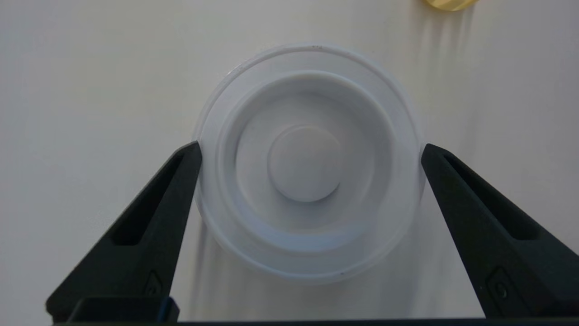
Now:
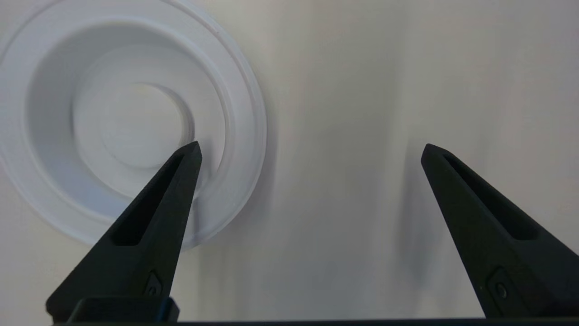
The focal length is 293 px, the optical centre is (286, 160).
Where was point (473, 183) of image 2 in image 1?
on the gripper
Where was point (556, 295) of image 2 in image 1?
on the gripper
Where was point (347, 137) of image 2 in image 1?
hidden
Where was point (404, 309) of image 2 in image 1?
out of view
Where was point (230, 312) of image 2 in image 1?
out of view
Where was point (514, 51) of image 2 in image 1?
out of view
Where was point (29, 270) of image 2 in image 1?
hidden
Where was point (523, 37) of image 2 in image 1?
out of view
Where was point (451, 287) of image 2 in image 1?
out of view
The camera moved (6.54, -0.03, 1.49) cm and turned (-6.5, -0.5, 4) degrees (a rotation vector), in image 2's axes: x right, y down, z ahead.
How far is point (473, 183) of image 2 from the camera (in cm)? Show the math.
Match in image 1: it moves with the camera, so can't triangulate
Depth by eye ≈ 9.5 cm
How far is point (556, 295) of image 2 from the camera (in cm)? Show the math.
Match in image 1: it moves with the camera, so can't triangulate
Depth by eye ≈ 6.2 cm
